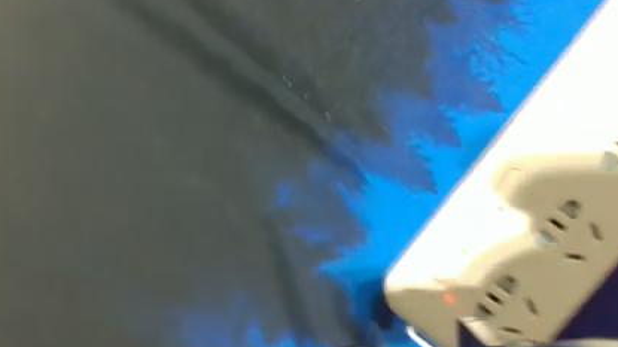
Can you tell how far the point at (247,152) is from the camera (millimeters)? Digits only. 330
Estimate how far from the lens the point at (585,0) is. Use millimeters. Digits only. 307
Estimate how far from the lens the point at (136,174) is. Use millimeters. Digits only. 337
